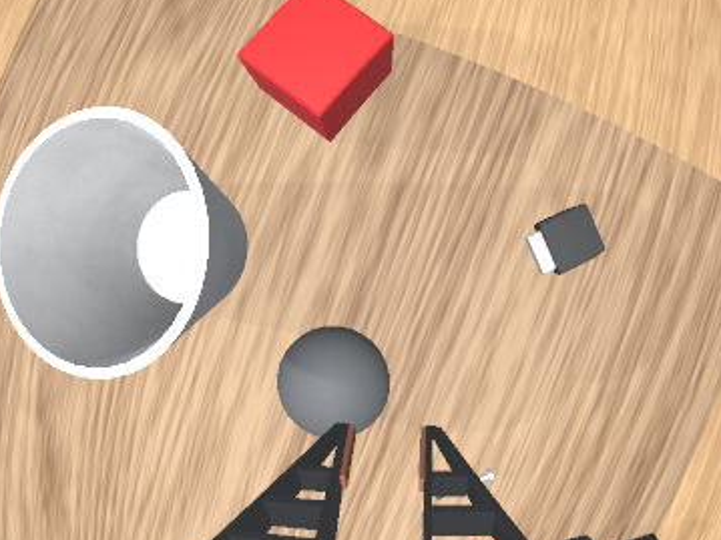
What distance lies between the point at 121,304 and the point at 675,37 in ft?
0.892

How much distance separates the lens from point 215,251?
138 mm

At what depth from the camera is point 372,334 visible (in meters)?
0.207

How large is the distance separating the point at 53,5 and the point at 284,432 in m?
0.240

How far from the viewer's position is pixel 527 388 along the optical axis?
0.205 m

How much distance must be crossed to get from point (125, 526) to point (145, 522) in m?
0.013

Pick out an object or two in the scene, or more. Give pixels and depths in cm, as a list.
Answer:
- plug (565, 239): 19.4 cm
- cup (111, 243): 18.8 cm
- cube (320, 57): 16.6 cm
- ball (332, 380): 16.6 cm

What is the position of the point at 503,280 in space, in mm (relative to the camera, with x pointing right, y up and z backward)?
(58, -4, -204)

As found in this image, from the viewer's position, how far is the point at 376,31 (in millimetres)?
165

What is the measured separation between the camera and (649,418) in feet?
0.664

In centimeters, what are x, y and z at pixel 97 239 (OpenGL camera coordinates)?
(-10.1, 1.1, -17.9)

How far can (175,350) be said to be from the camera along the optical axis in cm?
21.1

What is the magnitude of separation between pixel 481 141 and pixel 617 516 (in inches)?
7.35

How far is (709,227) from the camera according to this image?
199 mm

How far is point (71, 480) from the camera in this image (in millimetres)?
215
